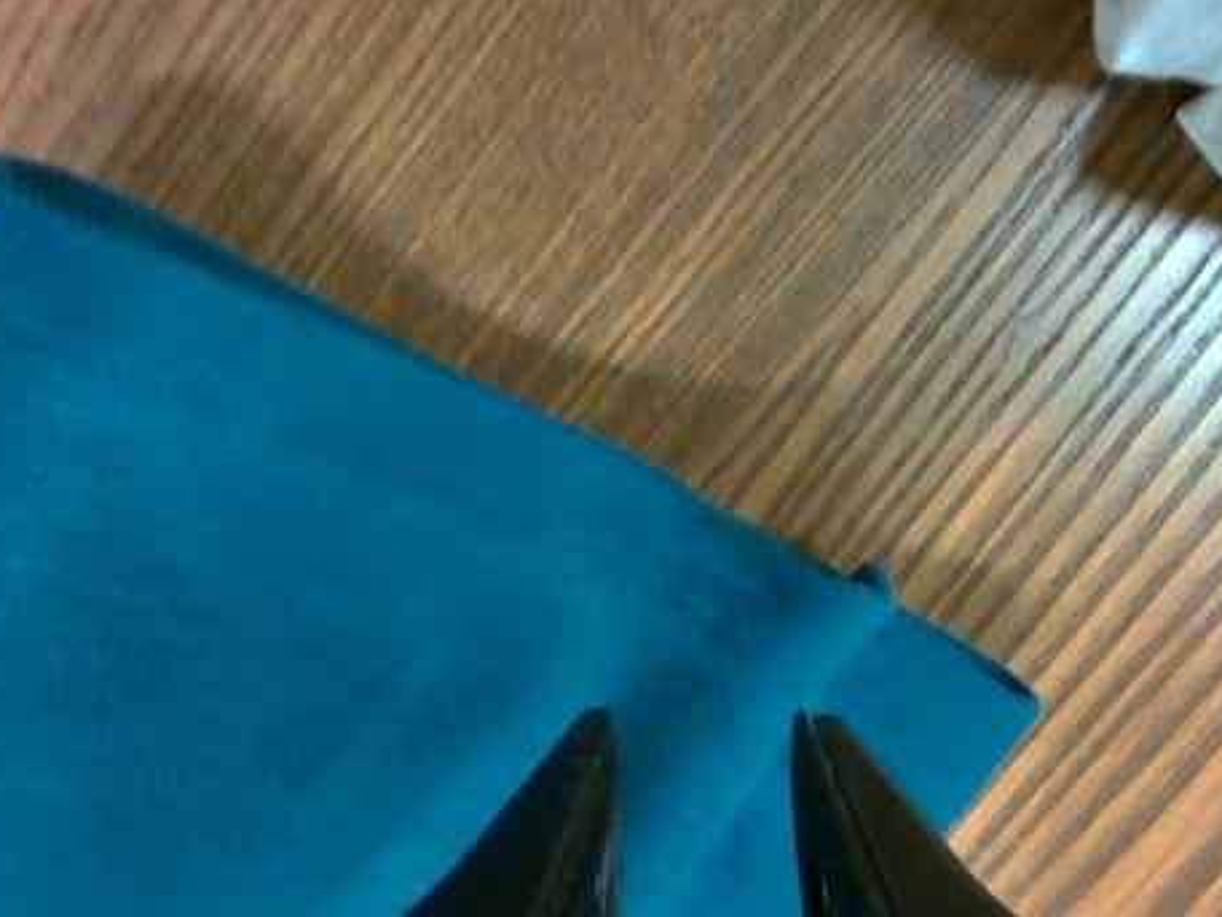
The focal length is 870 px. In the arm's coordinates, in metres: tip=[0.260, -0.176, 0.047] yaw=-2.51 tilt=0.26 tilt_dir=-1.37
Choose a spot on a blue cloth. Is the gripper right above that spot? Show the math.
Blue cloth: at (272, 577)
Where the gripper would land: (692, 571)
Error right in the picture ≈ -0.070 m
Error up in the picture ≈ 0.001 m
Picture right, in the arm's axes = (cos(yaw), sin(yaw)) = (cos(-2.51), sin(-2.51)) = (-0.807, -0.590)
Picture up, in the arm's axes = (-sin(yaw), cos(yaw)) = (0.590, -0.807)
Move = error right × picture right + error up × picture up = -0.070 × (-0.807, -0.590) + 0.001 × (0.590, -0.807) = (0.057, 0.040) m
Goal = tip + move = (0.260, -0.176) + (0.057, 0.040) = (0.317, -0.136) m
Length of the move = √(0.057² + 0.040²) = 0.070 m
Lined up (within 0.02 m)? 0.070 ≥ 0.02, so no
